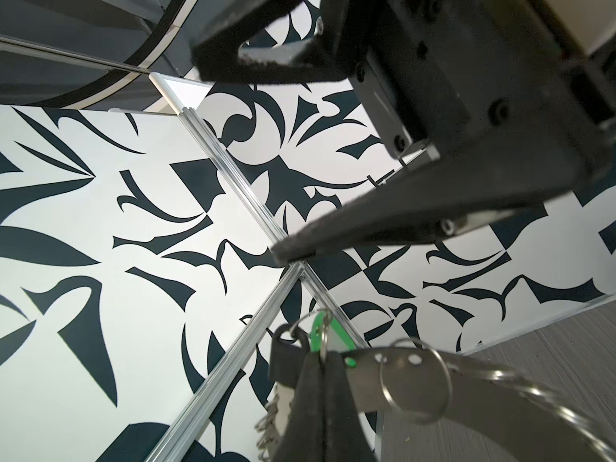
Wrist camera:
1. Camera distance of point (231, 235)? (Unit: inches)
25.6 in
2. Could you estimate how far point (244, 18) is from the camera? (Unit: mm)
87 mm
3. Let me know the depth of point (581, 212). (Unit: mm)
527 mm
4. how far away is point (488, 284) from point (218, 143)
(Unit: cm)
80.2 cm
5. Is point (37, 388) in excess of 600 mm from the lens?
No
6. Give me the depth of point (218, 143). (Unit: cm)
73.8 cm
